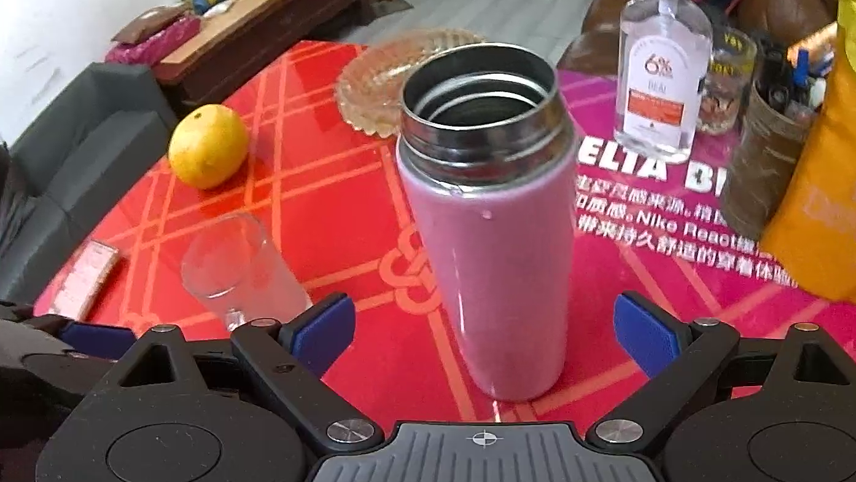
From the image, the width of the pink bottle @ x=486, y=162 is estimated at 5.6 cm.
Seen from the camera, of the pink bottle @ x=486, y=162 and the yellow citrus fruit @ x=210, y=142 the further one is the yellow citrus fruit.
